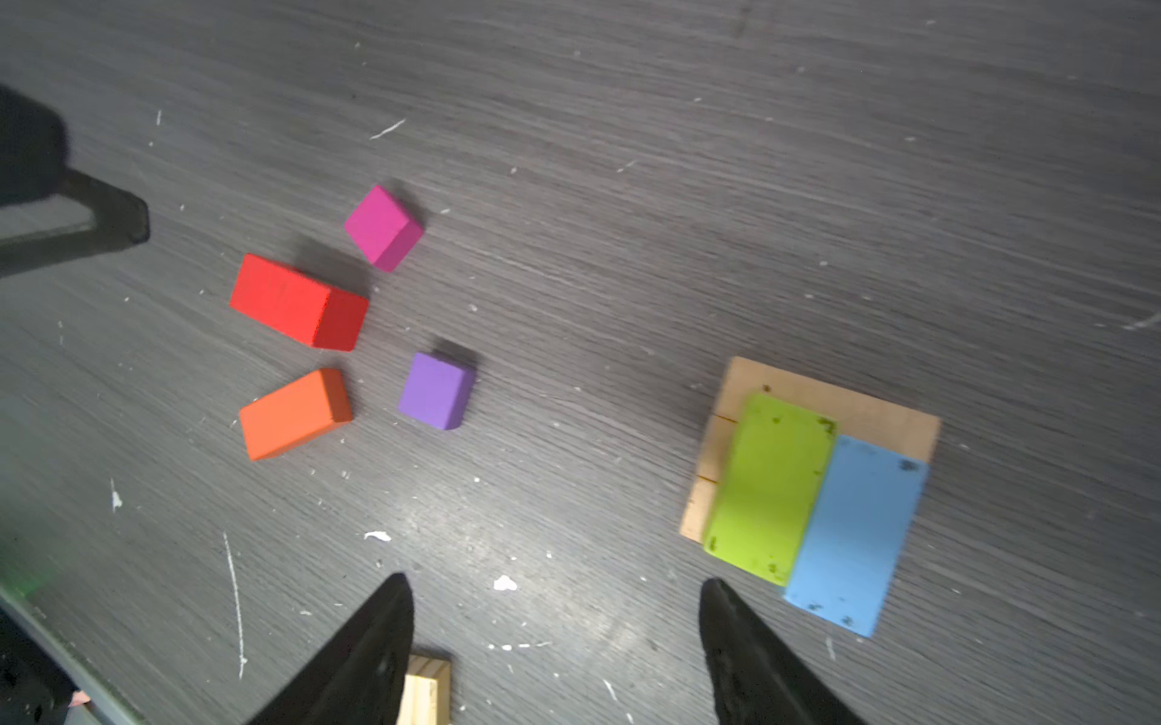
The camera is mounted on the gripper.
Q: Filling the blank in 'the orange block near <300, 411> is to the ___ of the light blue rectangular block near <872, 484>', which word makes it false, right or left?
A: right
Q: Sweeping a sheet leftward across the whole view, which ends up covered first: the red block near <316, 313> or the light blue rectangular block near <872, 484>?
A: the light blue rectangular block
Q: If the two objects were slid sideways until they lined up along the camera's line of sight, which would block the other from view, the light blue rectangular block near <872, 484> or the red block near <316, 313>?
A: the light blue rectangular block
Q: Treating the picture as a map oriented with north at the top, which is further south: the light blue rectangular block near <872, 484> or the red block near <316, 313>?
A: the light blue rectangular block
Q: With two side-by-side cameras at this spot, which would have the smaller pixel offset between views: the orange block near <300, 411> or the lime green rectangular block near <783, 439>?
A: the orange block
Q: On a mirror-reversed display of this view, which side of the red block near <316, 313> would the lime green rectangular block near <783, 439> show up on, left or right?
A: left
